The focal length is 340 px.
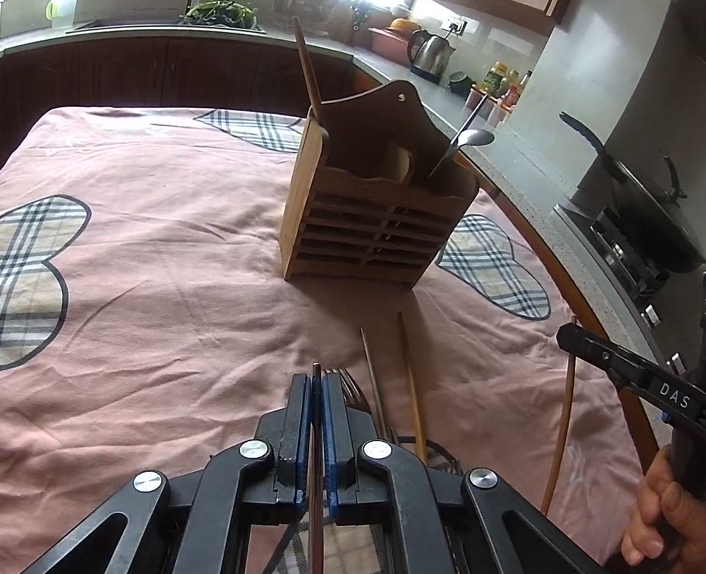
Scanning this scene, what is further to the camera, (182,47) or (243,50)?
(243,50)

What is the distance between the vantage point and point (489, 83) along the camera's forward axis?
1.18 m

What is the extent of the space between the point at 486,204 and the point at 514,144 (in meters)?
0.52

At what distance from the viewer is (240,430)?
202 mm

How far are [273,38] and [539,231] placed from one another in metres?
1.13

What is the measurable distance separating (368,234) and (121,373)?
8.88 inches

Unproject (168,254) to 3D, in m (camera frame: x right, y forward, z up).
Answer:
(-0.164, 0.276, 0.030)

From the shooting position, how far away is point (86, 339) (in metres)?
0.19

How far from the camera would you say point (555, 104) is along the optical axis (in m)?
0.78

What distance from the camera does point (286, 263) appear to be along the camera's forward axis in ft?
1.01

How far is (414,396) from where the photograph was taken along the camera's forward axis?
0.27 meters

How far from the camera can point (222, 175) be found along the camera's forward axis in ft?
1.25

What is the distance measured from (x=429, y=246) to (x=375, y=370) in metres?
0.13

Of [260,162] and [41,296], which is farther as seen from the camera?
[260,162]

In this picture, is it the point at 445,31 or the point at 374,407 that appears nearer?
the point at 374,407

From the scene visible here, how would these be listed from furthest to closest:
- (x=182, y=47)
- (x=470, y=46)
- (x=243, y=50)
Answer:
(x=470, y=46) > (x=243, y=50) > (x=182, y=47)

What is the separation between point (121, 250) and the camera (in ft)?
0.84

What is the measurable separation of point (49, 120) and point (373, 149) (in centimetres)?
52.2

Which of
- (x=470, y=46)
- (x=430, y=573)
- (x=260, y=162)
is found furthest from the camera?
(x=470, y=46)

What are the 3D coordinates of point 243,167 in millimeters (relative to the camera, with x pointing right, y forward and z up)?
(-137, 405, 153)

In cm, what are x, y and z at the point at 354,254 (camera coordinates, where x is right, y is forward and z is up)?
(0.1, 30.9, 2.9)

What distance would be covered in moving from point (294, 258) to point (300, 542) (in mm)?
224

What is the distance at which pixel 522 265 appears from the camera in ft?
1.61
